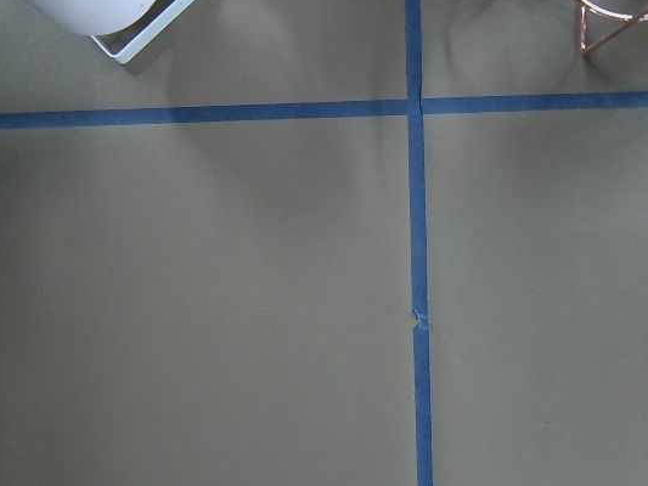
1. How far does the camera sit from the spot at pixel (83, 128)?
Approx. 0.361 m.
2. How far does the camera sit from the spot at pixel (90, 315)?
Approx. 0.364 m.
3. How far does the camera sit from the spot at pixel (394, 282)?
Approx. 0.358 m.
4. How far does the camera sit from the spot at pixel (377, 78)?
Approx. 0.355 m.
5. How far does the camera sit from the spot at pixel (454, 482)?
Approx. 0.360 m.
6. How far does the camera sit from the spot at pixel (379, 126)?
Approx. 0.356 m.
